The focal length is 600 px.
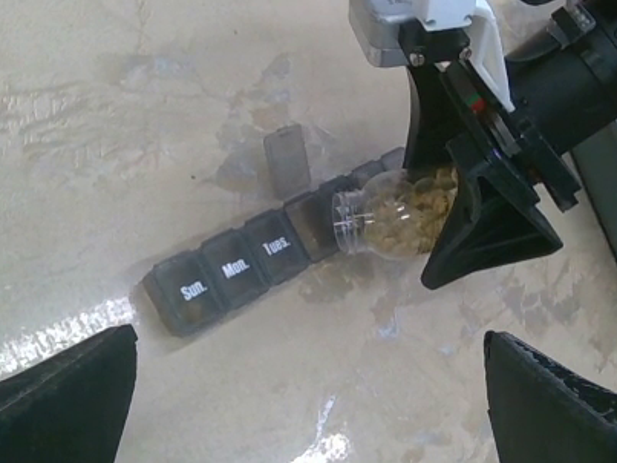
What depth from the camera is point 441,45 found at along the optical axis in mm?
223

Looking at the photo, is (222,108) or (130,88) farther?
(222,108)

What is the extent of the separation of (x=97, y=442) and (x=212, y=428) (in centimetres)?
19.0

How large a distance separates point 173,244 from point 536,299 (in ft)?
0.928

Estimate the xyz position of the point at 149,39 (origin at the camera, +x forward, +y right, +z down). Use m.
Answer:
(0.366, -0.096, -0.116)

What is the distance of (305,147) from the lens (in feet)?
1.296

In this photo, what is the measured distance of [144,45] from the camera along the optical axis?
36.3cm

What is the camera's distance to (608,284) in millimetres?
504

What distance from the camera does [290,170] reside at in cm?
38.3

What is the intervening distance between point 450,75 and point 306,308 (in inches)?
6.25

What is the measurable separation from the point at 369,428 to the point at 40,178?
22.7 cm

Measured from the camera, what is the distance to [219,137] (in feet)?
1.204

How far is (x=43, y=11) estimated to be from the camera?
340 mm

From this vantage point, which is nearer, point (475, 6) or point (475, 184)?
point (475, 6)

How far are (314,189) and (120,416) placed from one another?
0.261 meters

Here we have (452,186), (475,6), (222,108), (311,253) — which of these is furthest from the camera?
(222,108)

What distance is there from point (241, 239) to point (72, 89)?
12.3cm

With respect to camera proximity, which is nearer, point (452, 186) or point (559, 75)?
point (559, 75)

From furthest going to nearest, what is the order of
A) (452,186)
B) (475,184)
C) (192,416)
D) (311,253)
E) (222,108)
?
(222,108) > (311,253) > (452,186) > (192,416) > (475,184)

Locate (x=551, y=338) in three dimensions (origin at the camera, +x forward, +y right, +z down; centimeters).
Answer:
(44.7, 18.7, 8.2)

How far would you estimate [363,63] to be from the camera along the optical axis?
0.447 m

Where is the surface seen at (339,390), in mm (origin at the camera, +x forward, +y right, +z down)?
(348, 18, 93)

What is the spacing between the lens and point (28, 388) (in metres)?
0.102
